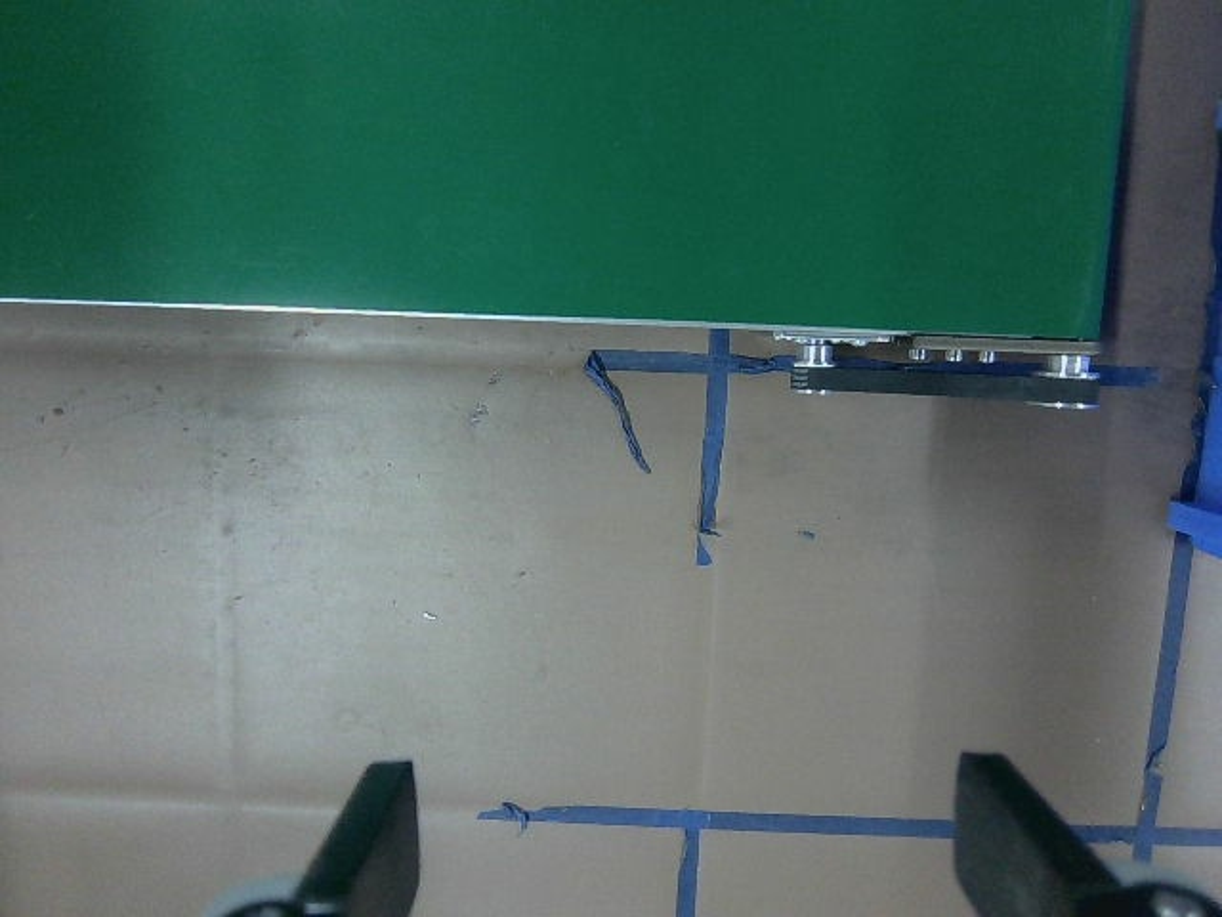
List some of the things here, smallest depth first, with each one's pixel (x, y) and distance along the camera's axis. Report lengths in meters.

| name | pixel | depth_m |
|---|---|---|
| green board | [890, 165] | 0.358 |
| black metal bracket | [1043, 390] | 0.367 |
| blue tape | [718, 341] | 0.437 |
| blue tape | [594, 367] | 0.440 |
| blue tape | [1182, 554] | 0.447 |
| blue tape | [688, 874] | 0.475 |

